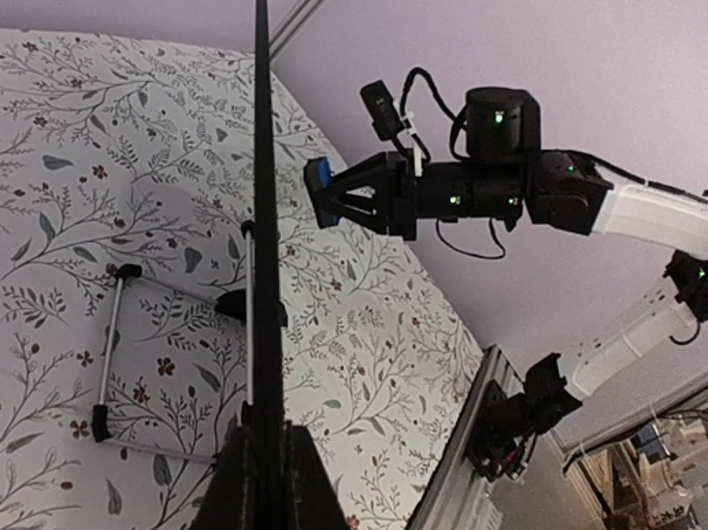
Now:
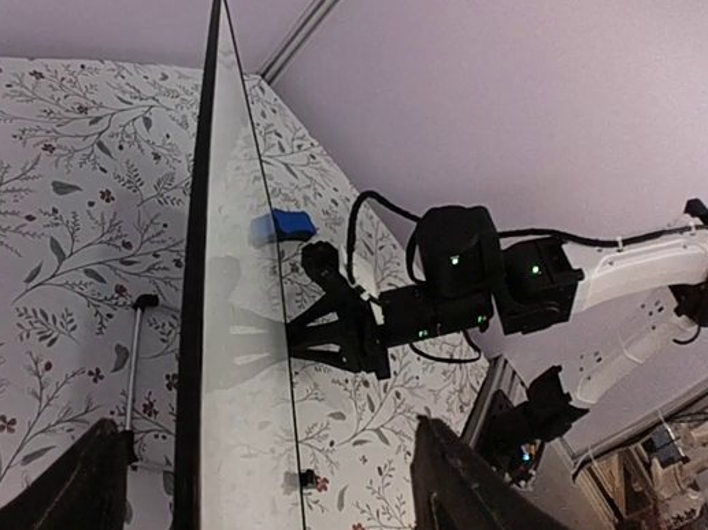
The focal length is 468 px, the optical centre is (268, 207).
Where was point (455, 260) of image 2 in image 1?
moved
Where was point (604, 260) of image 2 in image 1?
moved
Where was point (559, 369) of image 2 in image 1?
[557, 355]
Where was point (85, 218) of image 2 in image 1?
[76, 194]
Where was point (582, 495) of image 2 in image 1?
[572, 488]
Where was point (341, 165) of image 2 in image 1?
[339, 147]
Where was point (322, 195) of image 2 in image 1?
hidden
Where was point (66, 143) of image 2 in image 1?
[58, 116]
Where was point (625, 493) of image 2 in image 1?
[613, 488]
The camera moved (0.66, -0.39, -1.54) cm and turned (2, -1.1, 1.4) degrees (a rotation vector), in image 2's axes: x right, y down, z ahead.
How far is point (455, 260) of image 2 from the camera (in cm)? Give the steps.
In image 1: it moved, so can't triangulate
Estimated depth ~ 36.3 cm
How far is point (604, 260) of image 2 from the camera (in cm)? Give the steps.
In image 1: it moved, so can't triangulate
Estimated depth ~ 35.8 cm
